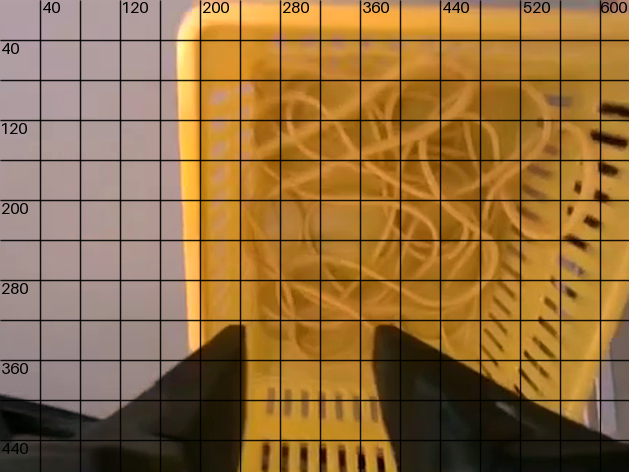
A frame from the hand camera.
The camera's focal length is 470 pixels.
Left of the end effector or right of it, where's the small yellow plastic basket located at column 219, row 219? left
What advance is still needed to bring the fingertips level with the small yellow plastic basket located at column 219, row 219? 31 millimeters
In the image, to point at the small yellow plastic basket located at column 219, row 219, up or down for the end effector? up
